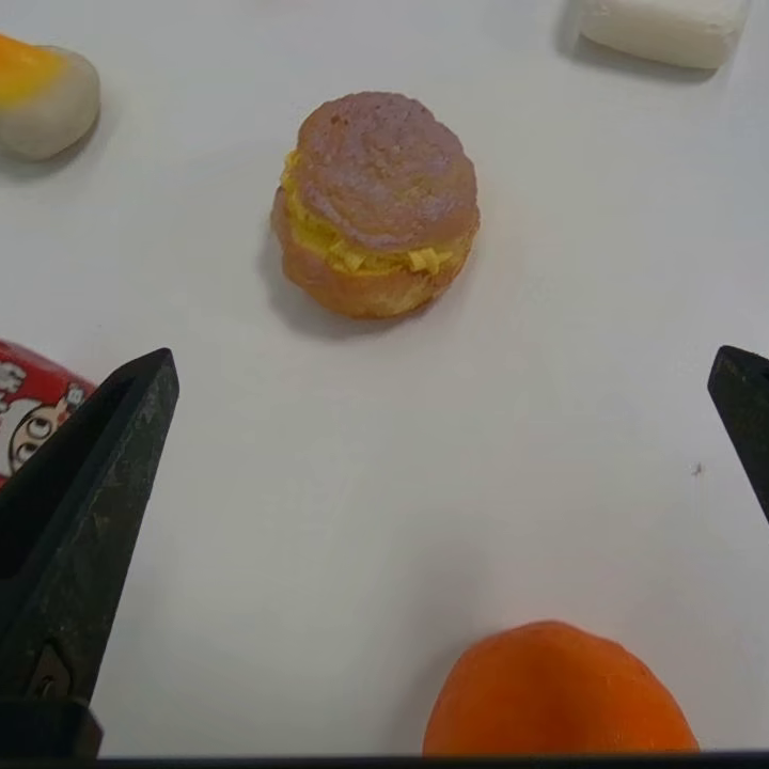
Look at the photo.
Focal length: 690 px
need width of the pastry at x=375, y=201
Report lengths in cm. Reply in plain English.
The width across the pastry at x=375, y=201 works out to 6.8 centimeters.

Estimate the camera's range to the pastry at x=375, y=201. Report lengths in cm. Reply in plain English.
From the lens, the pastry at x=375, y=201 is about 22.0 centimeters away.

